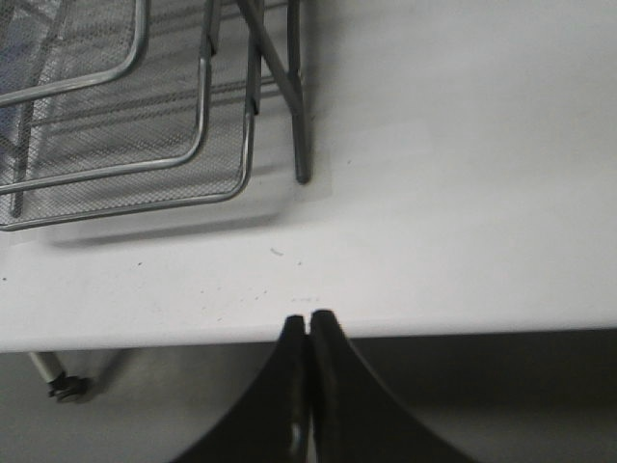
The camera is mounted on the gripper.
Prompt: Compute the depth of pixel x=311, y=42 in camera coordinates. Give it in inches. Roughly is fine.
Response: around 16 inches

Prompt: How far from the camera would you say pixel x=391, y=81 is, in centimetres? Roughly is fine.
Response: around 37 centimetres

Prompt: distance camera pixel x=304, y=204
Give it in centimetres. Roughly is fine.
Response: around 35 centimetres

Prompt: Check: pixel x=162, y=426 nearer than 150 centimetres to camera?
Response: yes

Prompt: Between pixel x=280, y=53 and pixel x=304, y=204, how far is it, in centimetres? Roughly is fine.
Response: around 14 centimetres

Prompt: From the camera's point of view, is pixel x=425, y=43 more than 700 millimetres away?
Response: no

